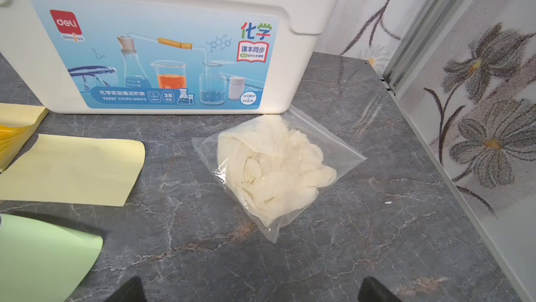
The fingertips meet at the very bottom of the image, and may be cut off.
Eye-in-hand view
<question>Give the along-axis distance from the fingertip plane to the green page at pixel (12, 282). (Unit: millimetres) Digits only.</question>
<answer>36</answer>
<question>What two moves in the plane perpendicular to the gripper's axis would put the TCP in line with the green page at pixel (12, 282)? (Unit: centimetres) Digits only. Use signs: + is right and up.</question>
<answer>[-16.2, -4.4]</answer>
